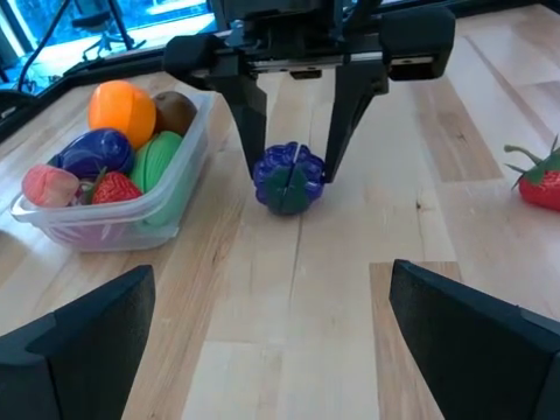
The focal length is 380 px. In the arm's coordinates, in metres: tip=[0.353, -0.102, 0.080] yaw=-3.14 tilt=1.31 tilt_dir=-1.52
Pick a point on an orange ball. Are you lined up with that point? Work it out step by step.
Orange ball: pixel (120, 106)
Where the gripper would land, going straight down: below the picture
Offset right in the picture: about -0.098 m
Offset up in the picture: about 0.196 m
Picture right, in the arm's axes = (cos(yaw), sin(yaw)) = (cos(-3.14), sin(-3.14)) = (-1.000, -0.002)
Picture up, in the arm's axes = (-sin(yaw), cos(yaw)) = (0.002, -1.000)
Move = offset right * picture right + offset up * picture up = -0.098 * (-1.000, -0.002) + 0.196 * (0.002, -1.000) = (0.098, -0.196) m
Goal = tip + move = (0.353, -0.102) + (0.098, -0.196) = (0.451, -0.298) m
Length of the move = sqrt(0.098^2 + (-0.196)^2) = 0.219 m
Lined up (within 0.02 m)? 0.219 >= 0.02, so no
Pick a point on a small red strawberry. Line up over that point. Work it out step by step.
Small red strawberry: pixel (553, 184)
Where the gripper would land, going straight down: below the picture
Offset right in the picture: about 0.157 m
Offset up in the picture: about 0.101 m
Picture right, in the arm's axes = (cos(yaw), sin(yaw)) = (cos(-3.14), sin(-3.14)) = (-1.000, -0.002)
Picture up, in the arm's axes = (-sin(yaw), cos(yaw)) = (0.002, -1.000)
Move = offset right * picture right + offset up * picture up = 0.157 * (-1.000, -0.002) + 0.101 * (0.002, -1.000) = (-0.157, -0.101) m
Goal = tip + move = (0.353, -0.102) + (-0.157, -0.101) = (0.196, -0.203) m
Length of the move = sqrt((-0.157)^2 + (-0.101)^2) = 0.187 m
Already lined up (within 0.02 m)? 0.187 >= 0.02, so no
